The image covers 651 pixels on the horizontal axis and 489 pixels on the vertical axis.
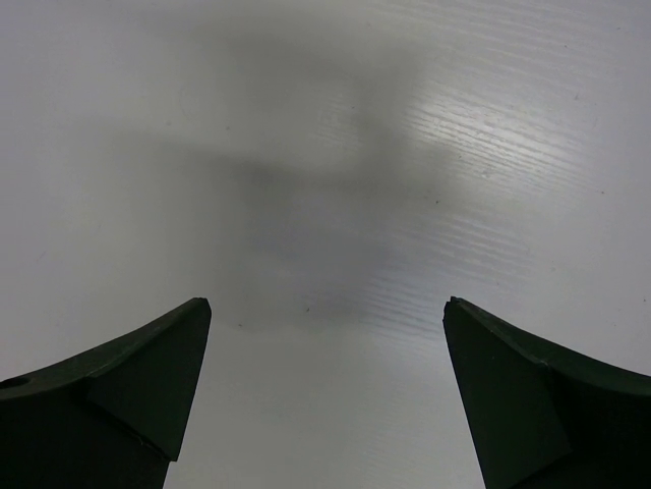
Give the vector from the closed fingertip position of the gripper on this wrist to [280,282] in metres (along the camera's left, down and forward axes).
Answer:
(0.026, -0.004, 0.068)

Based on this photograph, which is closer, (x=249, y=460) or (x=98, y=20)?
(x=98, y=20)

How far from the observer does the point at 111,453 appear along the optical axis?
0.082 metres

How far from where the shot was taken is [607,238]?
190 millimetres

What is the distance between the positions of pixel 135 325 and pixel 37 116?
0.123 m

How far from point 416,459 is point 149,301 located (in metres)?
0.188

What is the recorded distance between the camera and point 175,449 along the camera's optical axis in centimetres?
11.6

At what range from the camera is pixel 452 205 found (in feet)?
0.634

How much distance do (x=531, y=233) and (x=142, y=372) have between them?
0.176m

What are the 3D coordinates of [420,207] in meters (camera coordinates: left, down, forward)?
(-0.043, -0.021, 0.195)

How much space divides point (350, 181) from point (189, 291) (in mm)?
110

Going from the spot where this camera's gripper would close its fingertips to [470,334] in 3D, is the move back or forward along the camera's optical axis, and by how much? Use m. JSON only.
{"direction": "back", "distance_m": 0.026}

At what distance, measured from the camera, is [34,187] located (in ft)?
0.707

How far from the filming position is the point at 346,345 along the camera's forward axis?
0.225 meters

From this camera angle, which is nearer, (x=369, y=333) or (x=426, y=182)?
(x=426, y=182)

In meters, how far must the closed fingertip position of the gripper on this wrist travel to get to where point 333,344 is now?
0.084

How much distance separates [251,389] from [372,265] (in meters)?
0.109

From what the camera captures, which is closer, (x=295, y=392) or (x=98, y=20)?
(x=98, y=20)

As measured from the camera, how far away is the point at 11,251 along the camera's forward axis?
0.755 ft

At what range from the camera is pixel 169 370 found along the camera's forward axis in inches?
4.41

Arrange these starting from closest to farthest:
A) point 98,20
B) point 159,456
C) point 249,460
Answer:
point 159,456 < point 98,20 < point 249,460

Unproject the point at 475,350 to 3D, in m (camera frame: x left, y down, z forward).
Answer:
(-0.042, 0.030, 0.118)

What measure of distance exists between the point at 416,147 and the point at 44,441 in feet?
0.554

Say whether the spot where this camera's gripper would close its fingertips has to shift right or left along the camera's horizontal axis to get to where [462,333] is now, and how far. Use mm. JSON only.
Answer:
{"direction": "right", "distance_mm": 45}

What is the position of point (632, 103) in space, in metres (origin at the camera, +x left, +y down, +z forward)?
(-0.129, -0.063, 0.170)

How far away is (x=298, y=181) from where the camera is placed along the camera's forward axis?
198mm

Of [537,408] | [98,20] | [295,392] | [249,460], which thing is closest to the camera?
[537,408]
